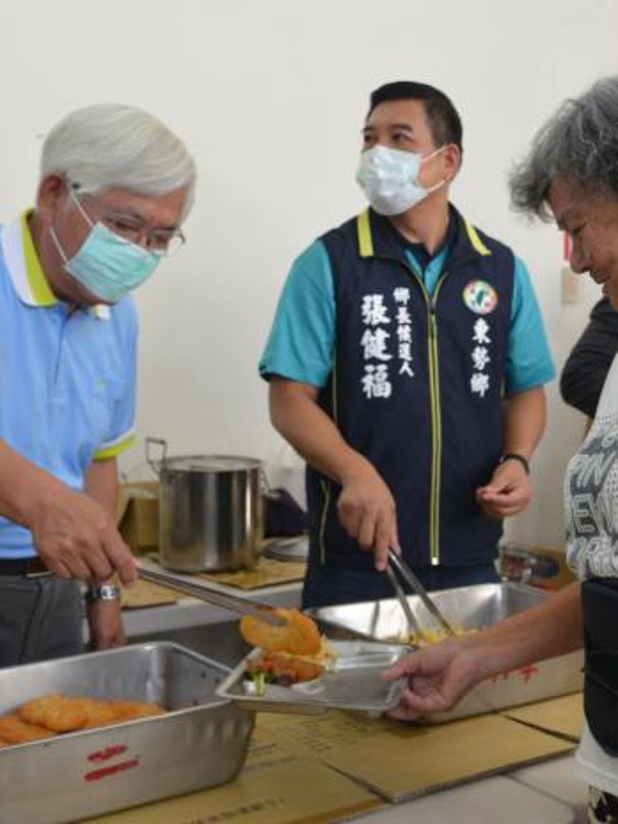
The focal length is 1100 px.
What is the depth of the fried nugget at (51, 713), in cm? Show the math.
Opposite edges: (16, 713), (87, 713)
Real size ≈ 8.4 cm
Size in pixels = 87 - 16 = 71 px
Depth = focal length · real size / size in pixels = 1100 · 8.4 / 71 = 130.1 cm
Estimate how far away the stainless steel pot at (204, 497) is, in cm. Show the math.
Opposite edges: (204, 454), (204, 574)
Real size ≈ 28.0 cm
Size in pixels = 574 - 454 = 120 px
Depth = focal length · real size / size in pixels = 1100 · 28.0 / 120 = 256.7 cm
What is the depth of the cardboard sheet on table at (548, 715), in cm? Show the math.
Opposite edges: (504, 716), (583, 702)
Real size ≈ 11.3 cm
Size in pixels = √((583 - 504)² + (716 - 702)²) = 80 px
Depth = focal length · real size / size in pixels = 1100 · 11.3 / 80 = 155.4 cm
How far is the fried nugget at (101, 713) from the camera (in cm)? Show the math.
Opposite edges: (81, 713), (120, 713)
Real size ≈ 4.6 cm
Size in pixels = 120 - 81 = 39 px
Depth = focal length · real size / size in pixels = 1100 · 4.6 / 39 = 129.7 cm
